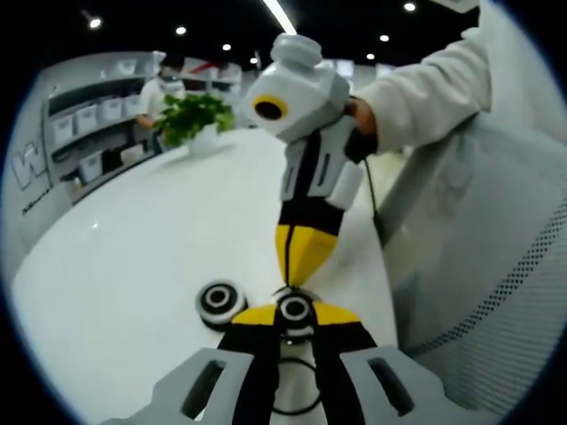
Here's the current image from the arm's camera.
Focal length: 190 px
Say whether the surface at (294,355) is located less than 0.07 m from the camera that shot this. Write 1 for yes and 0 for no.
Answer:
0
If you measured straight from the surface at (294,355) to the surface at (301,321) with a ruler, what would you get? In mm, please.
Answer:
28
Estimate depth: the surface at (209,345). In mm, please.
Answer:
109
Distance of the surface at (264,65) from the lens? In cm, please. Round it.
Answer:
393
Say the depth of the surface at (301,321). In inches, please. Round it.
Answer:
4
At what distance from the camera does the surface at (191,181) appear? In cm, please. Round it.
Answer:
43
